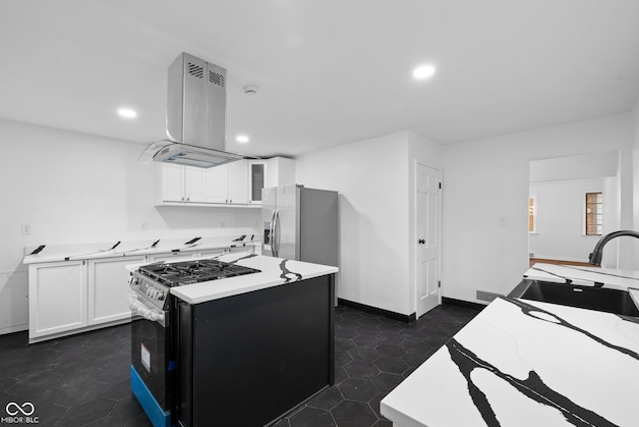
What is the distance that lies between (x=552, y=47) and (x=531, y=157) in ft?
6.61

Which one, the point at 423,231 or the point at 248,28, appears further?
the point at 423,231

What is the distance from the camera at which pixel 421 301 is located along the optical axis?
373cm

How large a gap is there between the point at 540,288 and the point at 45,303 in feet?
14.2

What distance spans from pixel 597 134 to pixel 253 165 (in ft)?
14.7

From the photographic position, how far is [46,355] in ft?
8.72

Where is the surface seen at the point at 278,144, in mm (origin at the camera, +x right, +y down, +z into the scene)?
(-595, -997, 4160)

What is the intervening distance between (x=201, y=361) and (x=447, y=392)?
132 cm

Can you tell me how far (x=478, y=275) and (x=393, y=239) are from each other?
4.34 ft

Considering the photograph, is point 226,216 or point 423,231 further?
point 226,216

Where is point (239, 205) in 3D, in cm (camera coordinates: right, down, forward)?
(-133, -14, 479)

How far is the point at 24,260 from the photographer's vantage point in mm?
2880

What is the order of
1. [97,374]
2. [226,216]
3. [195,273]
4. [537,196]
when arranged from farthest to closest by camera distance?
[537,196] → [226,216] → [97,374] → [195,273]

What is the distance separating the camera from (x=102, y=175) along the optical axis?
3.74 meters

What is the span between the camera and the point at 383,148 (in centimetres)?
374

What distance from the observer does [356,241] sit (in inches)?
158

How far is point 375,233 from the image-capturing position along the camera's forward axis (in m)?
3.81

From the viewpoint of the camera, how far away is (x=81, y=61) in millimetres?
1977

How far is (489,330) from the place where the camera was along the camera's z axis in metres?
0.98

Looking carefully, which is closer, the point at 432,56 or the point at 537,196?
the point at 432,56

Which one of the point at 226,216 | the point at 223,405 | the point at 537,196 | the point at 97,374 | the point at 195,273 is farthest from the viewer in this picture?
the point at 537,196

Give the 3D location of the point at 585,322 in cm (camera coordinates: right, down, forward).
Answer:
(97, 40, 106)

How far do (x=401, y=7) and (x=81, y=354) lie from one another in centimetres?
374
